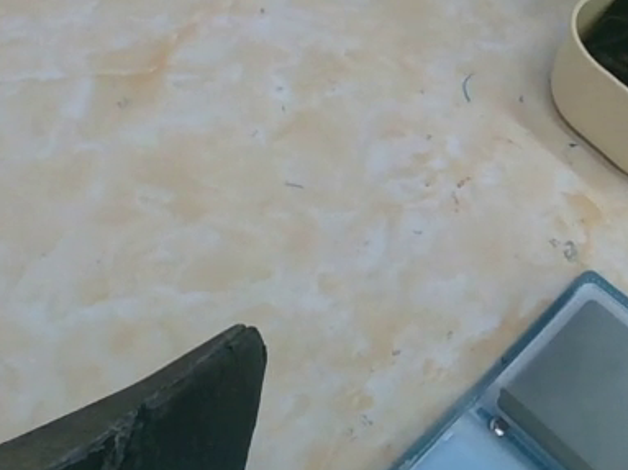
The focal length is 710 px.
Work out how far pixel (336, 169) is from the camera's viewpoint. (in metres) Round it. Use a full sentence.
Pixel (336, 169) has a depth from the camera of 0.31 metres.
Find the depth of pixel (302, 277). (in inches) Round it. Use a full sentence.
The range from the camera to pixel (302, 277) is 11 inches.
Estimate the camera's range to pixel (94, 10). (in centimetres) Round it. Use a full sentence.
Seen from the camera, pixel (94, 10) lies at a depth of 35 centimetres.
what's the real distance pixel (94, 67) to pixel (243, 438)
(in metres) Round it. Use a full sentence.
Measured point to point, pixel (94, 67) and pixel (243, 438) are 0.24 metres apart.
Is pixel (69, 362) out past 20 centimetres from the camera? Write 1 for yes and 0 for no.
1
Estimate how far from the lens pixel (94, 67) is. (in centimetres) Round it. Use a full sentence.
Pixel (94, 67) lies at roughly 33 centimetres from the camera.
